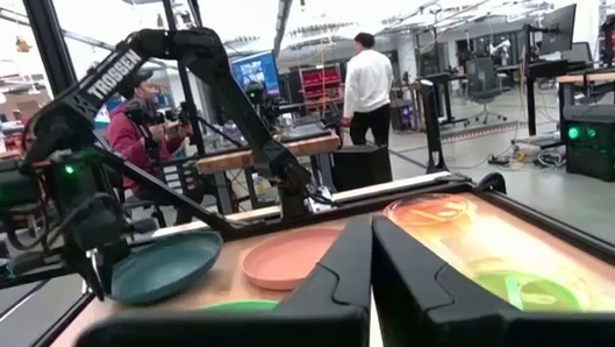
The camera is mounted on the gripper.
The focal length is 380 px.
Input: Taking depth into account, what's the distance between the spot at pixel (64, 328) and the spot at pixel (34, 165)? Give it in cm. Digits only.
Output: 24.3
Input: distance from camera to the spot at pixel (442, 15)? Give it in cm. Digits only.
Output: 486.8
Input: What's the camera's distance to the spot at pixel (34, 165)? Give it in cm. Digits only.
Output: 50.4
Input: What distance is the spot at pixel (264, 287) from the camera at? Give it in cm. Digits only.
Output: 55.5
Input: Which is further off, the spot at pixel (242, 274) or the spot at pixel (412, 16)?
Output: spot at pixel (412, 16)
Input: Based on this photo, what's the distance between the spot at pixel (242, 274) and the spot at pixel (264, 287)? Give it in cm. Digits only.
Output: 7.9
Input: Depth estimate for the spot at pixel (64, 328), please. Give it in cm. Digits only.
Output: 56.2
